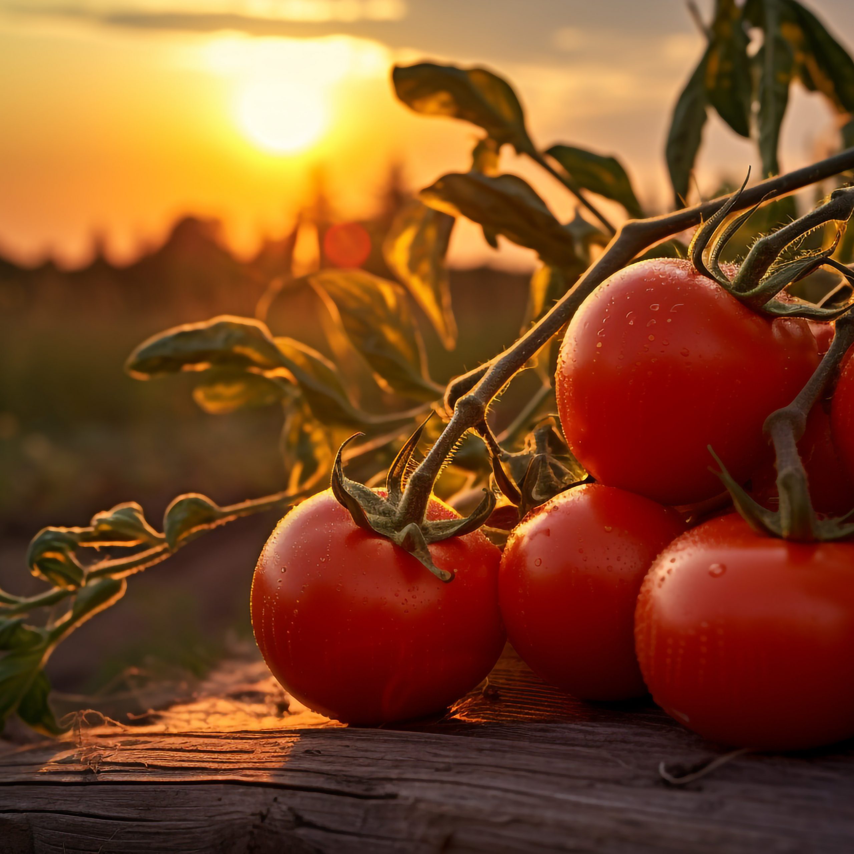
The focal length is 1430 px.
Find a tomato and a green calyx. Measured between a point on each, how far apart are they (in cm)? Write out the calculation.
Tomato: pixel (674, 382), depth ≈ 34.6 cm
Green calyx: pixel (394, 509), depth ≈ 37.3 cm
Offset across the image ≈ 7.6 cm
Depth offset = 37.3 - 34.6 = 2.7 cm
Straight-line distance = sqrt(offset across the image^2 + depth offset^2) = sqrt(7.6^2 + 2.7^2) = 8.1 cm
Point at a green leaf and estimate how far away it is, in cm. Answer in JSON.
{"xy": [505, 212], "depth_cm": 49.3}
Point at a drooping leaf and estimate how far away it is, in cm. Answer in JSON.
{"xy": [772, 85], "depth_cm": 56.4}
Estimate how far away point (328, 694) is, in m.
0.378
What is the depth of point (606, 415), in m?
0.354
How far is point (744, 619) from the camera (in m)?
0.316
